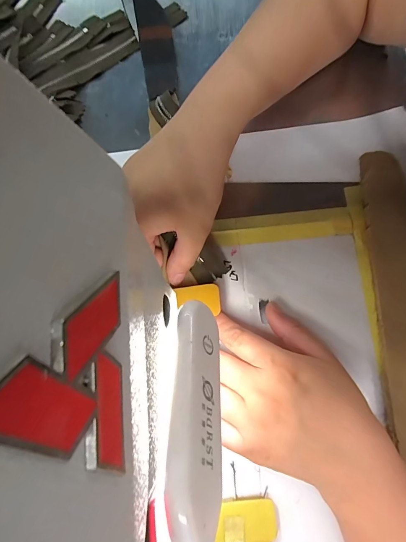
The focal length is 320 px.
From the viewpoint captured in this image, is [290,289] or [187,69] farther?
[187,69]

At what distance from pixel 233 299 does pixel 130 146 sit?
17.1cm

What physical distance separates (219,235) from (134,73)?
0.620 feet

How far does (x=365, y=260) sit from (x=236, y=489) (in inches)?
7.85

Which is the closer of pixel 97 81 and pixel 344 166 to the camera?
pixel 344 166

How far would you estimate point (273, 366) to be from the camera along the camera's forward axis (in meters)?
0.199

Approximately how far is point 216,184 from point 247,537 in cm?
24.0

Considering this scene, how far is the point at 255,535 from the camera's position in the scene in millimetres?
216

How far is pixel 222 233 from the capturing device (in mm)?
269

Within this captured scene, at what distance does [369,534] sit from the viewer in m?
0.179

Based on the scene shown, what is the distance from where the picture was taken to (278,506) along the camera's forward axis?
22.5 cm

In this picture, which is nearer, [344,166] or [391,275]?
[391,275]

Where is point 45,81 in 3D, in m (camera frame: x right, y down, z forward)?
(-0.150, -0.182, 0.308)

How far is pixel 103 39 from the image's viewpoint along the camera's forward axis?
32.5 centimetres

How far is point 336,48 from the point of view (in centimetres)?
26.2

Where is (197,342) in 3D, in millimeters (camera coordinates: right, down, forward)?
(-2, 33, 149)

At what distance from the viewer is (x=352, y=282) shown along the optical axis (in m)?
0.249

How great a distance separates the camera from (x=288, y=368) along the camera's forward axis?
7.74 inches

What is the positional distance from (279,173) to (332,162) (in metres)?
0.049

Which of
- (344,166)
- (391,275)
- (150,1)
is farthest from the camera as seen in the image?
(150,1)

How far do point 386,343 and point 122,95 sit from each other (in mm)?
318

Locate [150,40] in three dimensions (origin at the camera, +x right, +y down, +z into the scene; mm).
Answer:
(-50, -225, 305)

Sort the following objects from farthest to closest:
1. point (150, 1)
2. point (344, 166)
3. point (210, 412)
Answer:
1. point (150, 1)
2. point (344, 166)
3. point (210, 412)
